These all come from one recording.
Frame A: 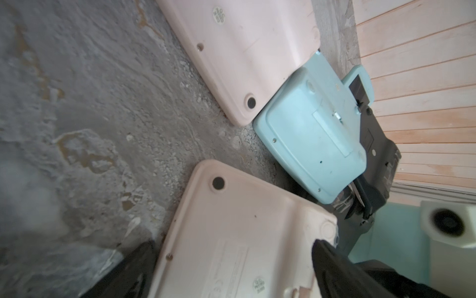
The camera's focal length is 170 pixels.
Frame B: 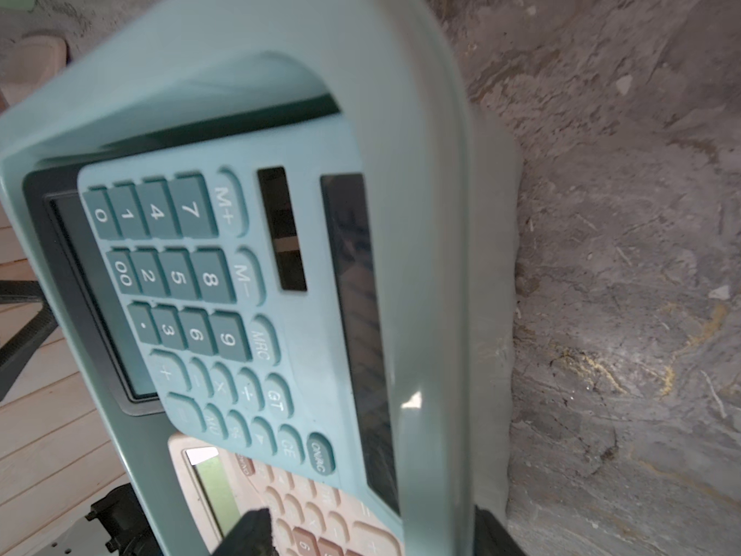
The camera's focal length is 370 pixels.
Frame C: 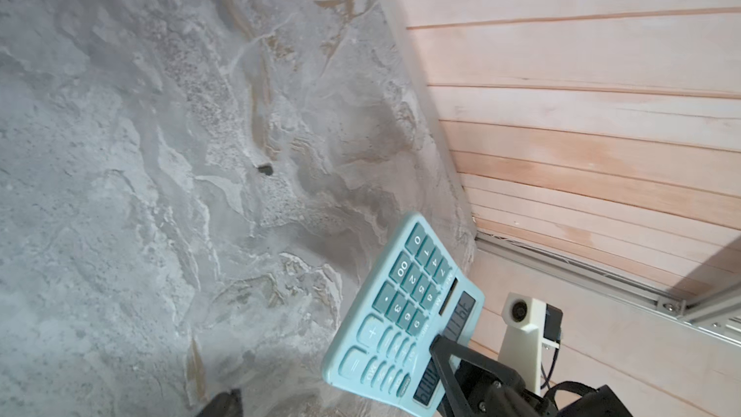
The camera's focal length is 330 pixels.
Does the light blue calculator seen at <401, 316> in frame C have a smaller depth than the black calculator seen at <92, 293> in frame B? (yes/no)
no

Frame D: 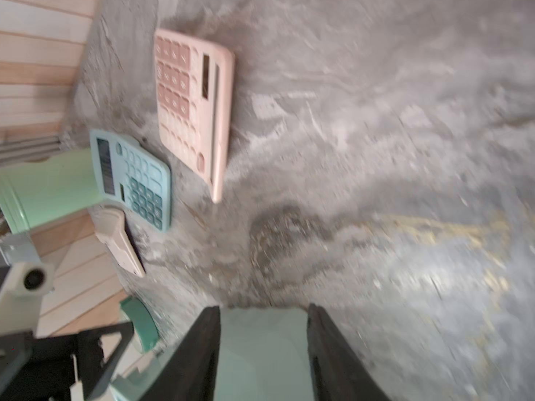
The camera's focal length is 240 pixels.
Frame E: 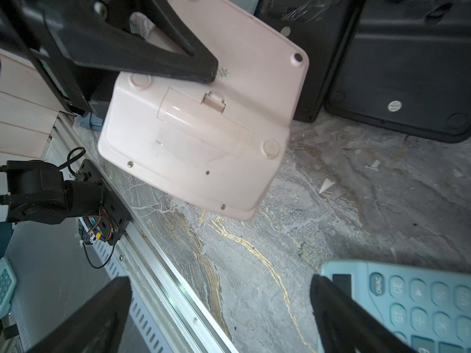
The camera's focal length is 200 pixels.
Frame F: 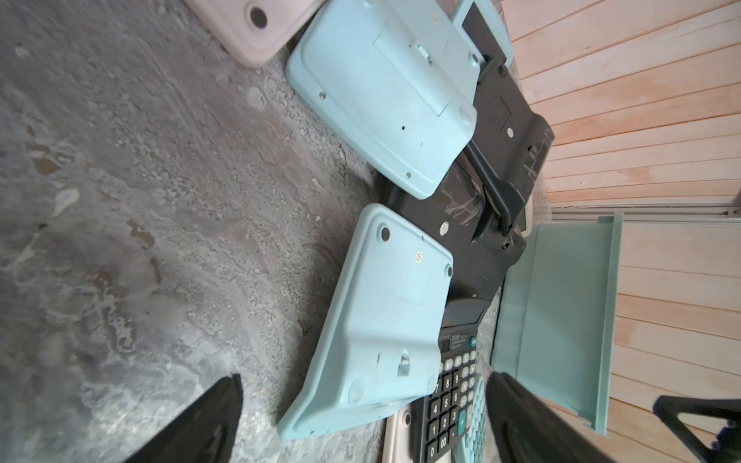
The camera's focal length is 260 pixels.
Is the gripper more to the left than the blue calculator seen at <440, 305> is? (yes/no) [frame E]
yes

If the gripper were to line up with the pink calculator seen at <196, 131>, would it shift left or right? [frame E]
left

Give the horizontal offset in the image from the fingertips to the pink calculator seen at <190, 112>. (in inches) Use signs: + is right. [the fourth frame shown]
-3

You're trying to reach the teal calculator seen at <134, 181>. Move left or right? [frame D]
left

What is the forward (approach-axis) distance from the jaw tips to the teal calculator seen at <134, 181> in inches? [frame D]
10

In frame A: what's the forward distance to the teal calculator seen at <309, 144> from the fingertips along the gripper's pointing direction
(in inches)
3

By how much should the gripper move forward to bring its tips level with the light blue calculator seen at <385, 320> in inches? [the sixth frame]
2

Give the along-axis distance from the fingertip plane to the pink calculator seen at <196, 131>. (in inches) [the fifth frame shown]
2

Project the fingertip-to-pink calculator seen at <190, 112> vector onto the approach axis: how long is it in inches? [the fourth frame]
7

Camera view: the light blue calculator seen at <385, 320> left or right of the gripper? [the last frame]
right

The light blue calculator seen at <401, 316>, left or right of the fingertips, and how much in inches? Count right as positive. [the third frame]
1

